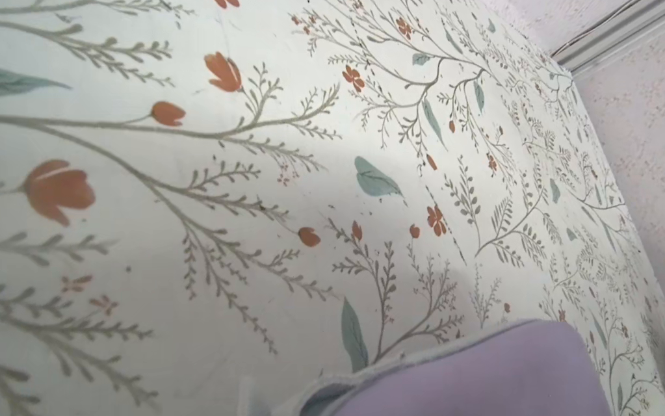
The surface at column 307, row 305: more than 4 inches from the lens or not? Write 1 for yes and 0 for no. 1
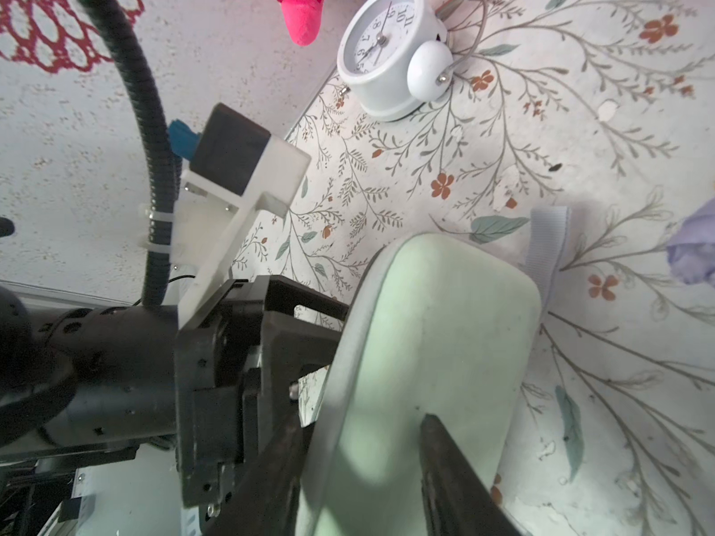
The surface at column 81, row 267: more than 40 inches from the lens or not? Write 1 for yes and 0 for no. 0
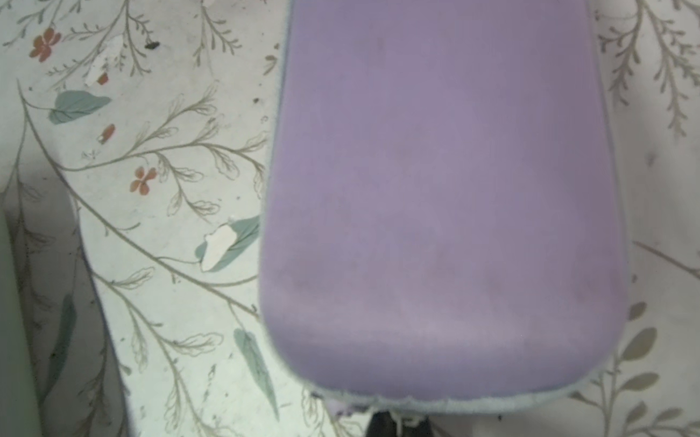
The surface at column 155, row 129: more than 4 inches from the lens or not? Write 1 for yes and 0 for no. 1
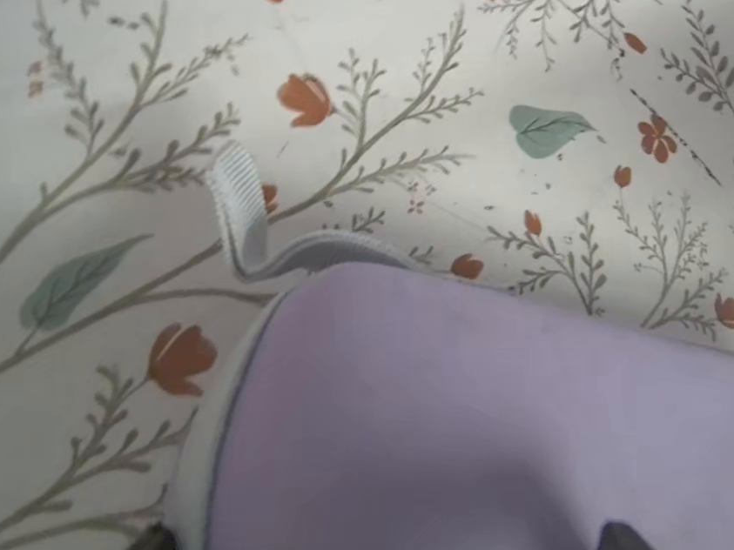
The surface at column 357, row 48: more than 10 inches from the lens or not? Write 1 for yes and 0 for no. 0
